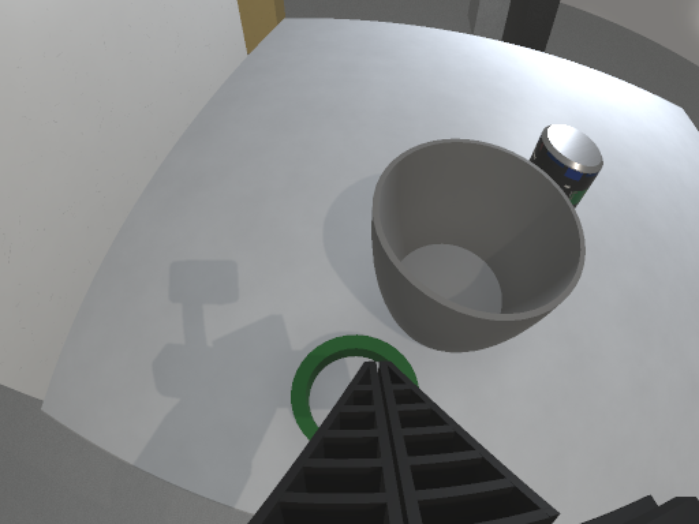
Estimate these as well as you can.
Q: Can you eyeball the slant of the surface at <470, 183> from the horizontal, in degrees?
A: 85
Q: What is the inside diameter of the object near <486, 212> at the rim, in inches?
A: 5.7
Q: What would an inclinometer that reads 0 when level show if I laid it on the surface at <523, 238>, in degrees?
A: 81
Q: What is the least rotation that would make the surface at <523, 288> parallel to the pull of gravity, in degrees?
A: 13
